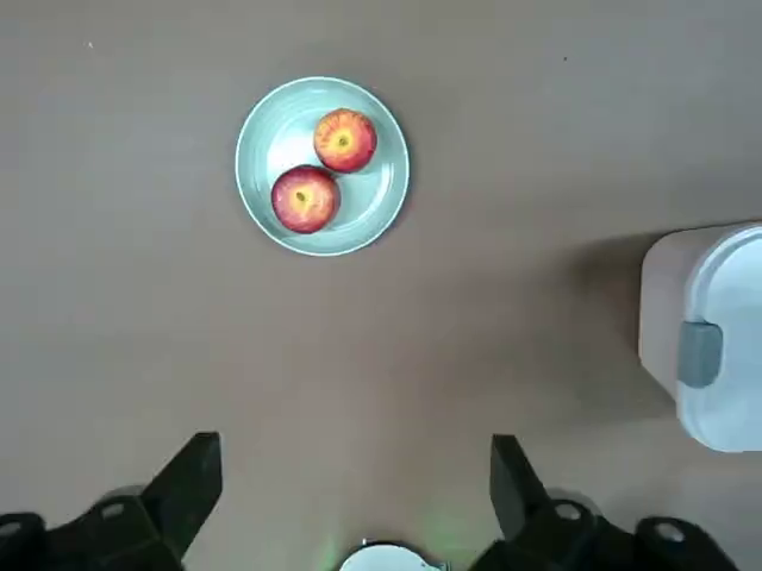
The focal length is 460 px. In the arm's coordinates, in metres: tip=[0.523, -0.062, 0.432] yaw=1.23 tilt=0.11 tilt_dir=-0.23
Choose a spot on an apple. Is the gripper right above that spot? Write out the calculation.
Apple: at (345, 142)
Where the gripper would land: (377, 251)
Gap right in the image ≈ -0.030 m
Gap up in the image ≈ 0.127 m
Image right, in the arm's axes = (cos(yaw), sin(yaw)) = (cos(1.23), sin(1.23)) = (0.334, 0.942)
Image up, in the arm's axes = (-sin(yaw), cos(yaw)) = (-0.942, 0.334)
Move = gap right × image right + gap up × image up = -0.030 × (0.334, 0.942) + 0.127 × (-0.942, 0.334) = (-0.130, 0.014) m
Target = tip + move = (0.523, -0.062) + (-0.130, 0.014) = (0.393, -0.048) m
Length of the move = √((-0.130)² + 0.014²) = 0.131 m
Lined up (within 0.02 m)? 0.131 ≥ 0.02, so no
